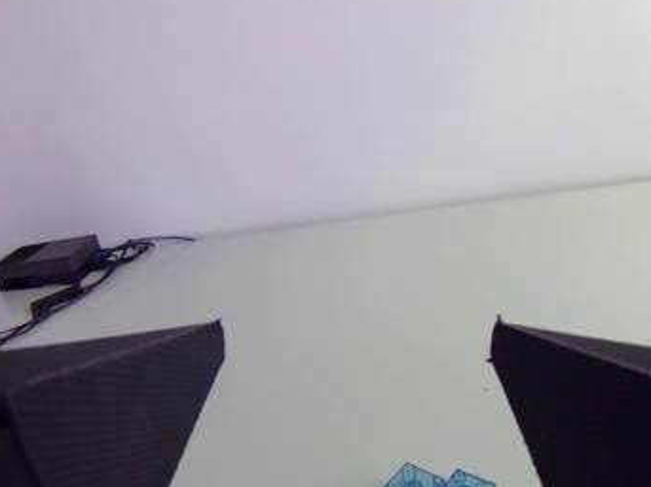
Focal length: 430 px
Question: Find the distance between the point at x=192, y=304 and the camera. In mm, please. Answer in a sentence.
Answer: From the lens, the point at x=192, y=304 is about 576 mm away.

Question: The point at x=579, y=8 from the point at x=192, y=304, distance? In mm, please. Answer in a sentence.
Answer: As the crow flies, the point at x=579, y=8 to the point at x=192, y=304 is 851 mm.

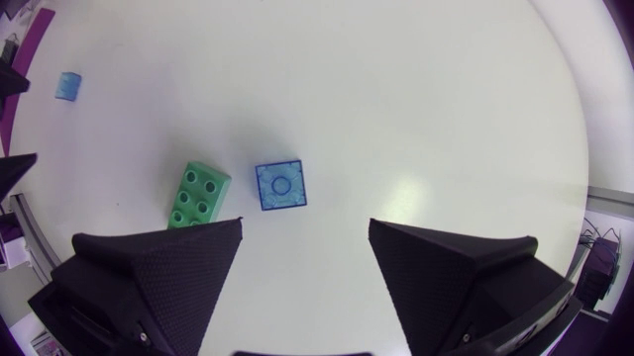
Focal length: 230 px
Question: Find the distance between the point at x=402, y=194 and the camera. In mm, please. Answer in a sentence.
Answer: From the lens, the point at x=402, y=194 is about 173 mm away.

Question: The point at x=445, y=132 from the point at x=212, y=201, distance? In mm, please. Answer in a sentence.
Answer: As the crow flies, the point at x=445, y=132 to the point at x=212, y=201 is 198 mm.

